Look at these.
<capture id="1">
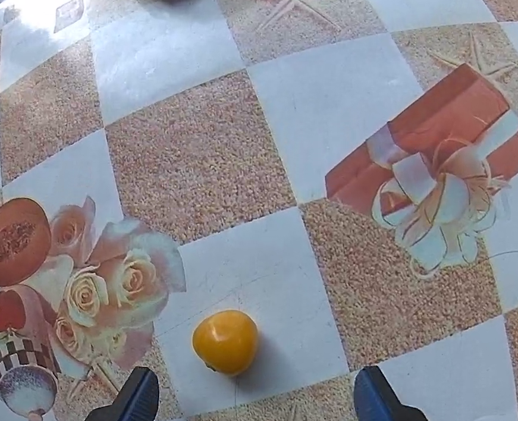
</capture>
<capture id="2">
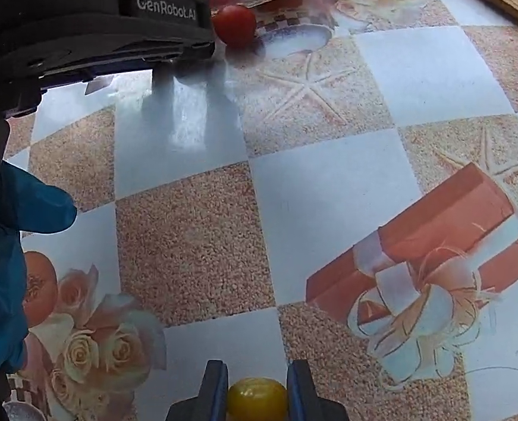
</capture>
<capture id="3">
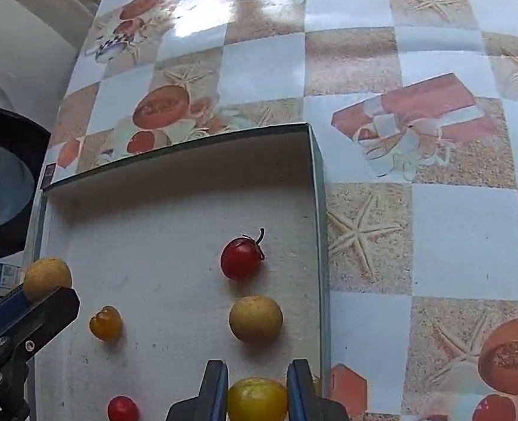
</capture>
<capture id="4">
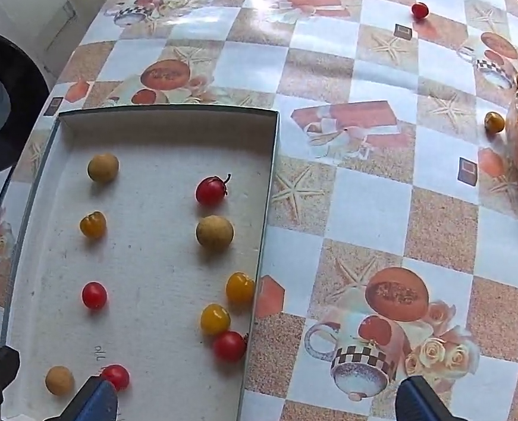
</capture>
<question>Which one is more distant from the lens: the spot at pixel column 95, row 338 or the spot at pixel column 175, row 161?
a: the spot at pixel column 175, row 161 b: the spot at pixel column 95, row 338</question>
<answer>a</answer>
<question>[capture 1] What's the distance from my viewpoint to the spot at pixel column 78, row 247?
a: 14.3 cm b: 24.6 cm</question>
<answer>a</answer>
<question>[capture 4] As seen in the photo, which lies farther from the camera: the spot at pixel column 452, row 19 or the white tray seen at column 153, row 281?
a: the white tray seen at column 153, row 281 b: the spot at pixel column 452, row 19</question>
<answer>b</answer>
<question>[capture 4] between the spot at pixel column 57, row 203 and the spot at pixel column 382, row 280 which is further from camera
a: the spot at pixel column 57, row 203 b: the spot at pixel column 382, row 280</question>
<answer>a</answer>
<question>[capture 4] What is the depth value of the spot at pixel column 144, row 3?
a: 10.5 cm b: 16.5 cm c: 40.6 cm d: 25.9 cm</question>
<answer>c</answer>
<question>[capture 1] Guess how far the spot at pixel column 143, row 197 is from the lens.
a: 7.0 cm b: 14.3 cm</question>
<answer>b</answer>
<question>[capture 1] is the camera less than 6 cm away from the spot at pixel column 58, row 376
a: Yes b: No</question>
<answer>b</answer>
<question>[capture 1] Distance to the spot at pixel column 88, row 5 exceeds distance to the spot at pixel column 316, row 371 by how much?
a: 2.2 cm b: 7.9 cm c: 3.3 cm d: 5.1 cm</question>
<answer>d</answer>
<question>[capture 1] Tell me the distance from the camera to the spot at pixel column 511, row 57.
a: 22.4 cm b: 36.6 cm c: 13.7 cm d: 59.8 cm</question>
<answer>c</answer>
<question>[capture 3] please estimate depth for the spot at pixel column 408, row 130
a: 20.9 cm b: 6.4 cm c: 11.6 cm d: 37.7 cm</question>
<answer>a</answer>
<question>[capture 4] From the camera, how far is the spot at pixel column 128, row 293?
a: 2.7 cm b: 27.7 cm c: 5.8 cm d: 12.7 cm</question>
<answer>b</answer>
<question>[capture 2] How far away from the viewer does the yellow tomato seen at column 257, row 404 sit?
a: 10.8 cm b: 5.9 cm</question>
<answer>a</answer>
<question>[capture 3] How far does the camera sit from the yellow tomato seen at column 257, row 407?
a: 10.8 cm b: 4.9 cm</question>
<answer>a</answer>
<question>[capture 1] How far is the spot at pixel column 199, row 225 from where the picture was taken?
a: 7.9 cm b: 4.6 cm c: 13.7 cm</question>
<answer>c</answer>
